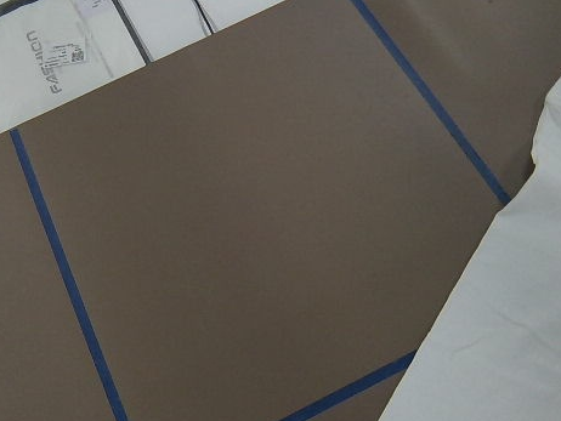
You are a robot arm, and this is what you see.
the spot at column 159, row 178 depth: 56.6 cm.
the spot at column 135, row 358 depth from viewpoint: 49.8 cm.
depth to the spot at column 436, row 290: 51.2 cm.
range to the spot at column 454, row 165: 55.8 cm.
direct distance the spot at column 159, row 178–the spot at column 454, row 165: 28.9 cm.
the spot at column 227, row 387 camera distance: 48.5 cm.
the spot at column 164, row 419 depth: 47.7 cm.
